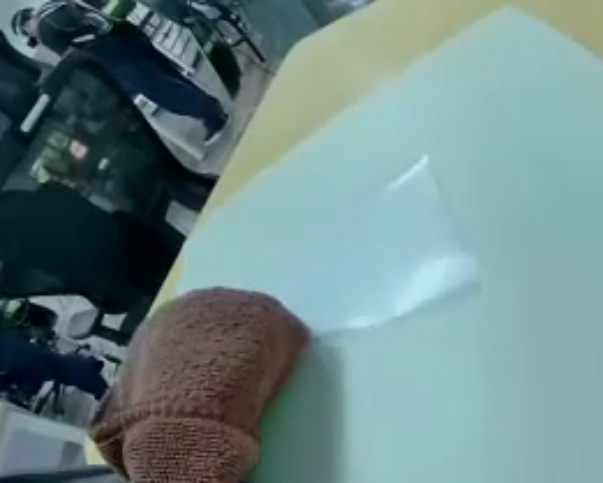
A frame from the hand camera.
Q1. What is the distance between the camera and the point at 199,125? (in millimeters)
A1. Around 2872 millimeters.

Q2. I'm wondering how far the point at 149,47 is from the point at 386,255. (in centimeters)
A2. That's roughly 270.4 centimeters.

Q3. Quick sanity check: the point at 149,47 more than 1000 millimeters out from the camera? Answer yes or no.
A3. Yes

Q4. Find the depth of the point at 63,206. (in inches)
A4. The point at 63,206 sits about 23.3 inches away.

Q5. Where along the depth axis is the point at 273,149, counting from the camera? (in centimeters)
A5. Depth: 37.3 centimeters.

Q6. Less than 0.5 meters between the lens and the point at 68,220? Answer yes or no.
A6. No

